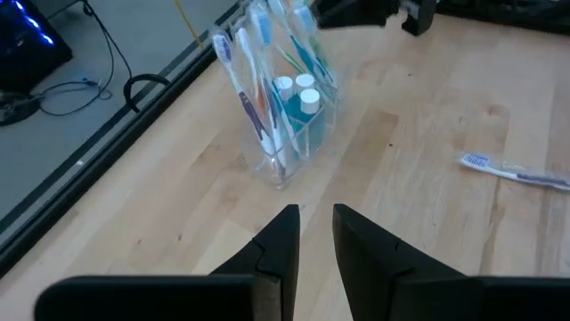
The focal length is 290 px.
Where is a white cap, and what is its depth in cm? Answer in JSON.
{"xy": [309, 94], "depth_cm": 33.4}
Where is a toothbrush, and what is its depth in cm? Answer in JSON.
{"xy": [476, 160], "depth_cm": 36.4}
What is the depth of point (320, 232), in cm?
34.1
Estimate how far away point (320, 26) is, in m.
0.33
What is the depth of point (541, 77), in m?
0.44
